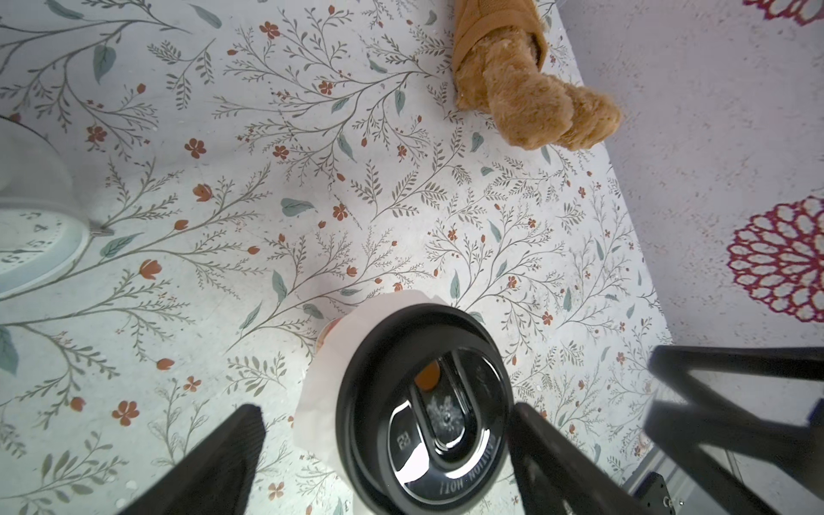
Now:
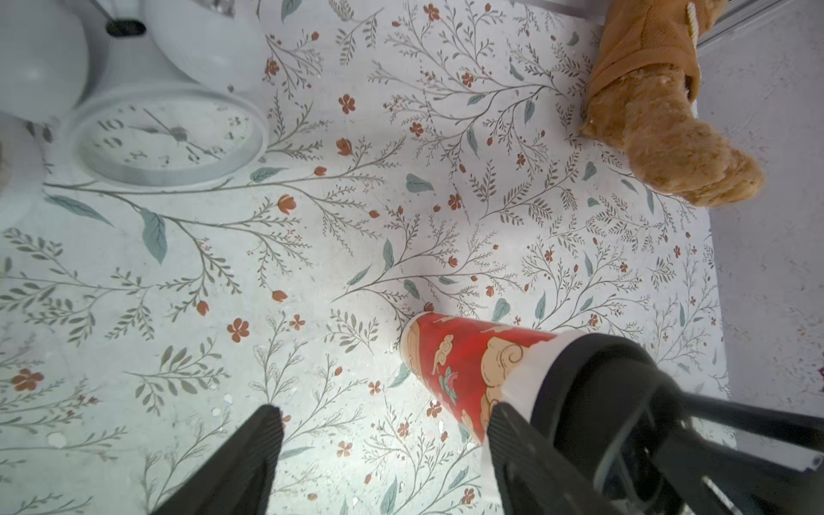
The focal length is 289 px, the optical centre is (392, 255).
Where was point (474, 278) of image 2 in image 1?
[378, 280]
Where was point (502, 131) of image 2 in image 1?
[375, 128]
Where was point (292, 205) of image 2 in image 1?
[157, 268]
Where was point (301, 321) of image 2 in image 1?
[197, 381]
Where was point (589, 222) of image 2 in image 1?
[487, 190]
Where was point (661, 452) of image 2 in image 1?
moved
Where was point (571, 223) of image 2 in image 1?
[469, 197]
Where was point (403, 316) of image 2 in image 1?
[310, 341]
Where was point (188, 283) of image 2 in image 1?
[53, 385]
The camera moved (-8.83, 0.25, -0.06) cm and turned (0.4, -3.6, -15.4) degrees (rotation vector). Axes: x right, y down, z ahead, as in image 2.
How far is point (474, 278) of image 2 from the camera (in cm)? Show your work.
Same point in image 1: (378, 280)
Lens distortion: small
Corrected for the turn = (378, 280) rotated by (-0.4, 3.6, 15.4) degrees = (390, 280)
Disparity in x = 390 - 474 = -84 px
Pixels from centre = 390 - 392 = -2 px
Depth = (focal length × move right - pixels from centre × move ahead) / disparity = (289 × (-8.83) - (-2) × (-0.06)) / (-84) = (-2551.87 - 0.12) / (-84) = -2551.99 / (-84) = 30.4 cm
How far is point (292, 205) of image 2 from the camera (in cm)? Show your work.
Same point in image 1: (157, 268)
Lens distortion: small
Corrected for the turn = (157, 268) rotated by (-0.4, 3.6, 15.4) degrees = (190, 212)
Disparity in x = 190 - 292 = -102 px
Pixels from centre = 190 - 392 = -202 px
Depth = (focal length × move right - pixels from centre × move ahead) / disparity = (289 × (-8.83) - (-202) × (-0.06)) / (-102) = (-2551.87 - 12.12) / (-102) = -2563.99 / (-102) = 25.1 cm
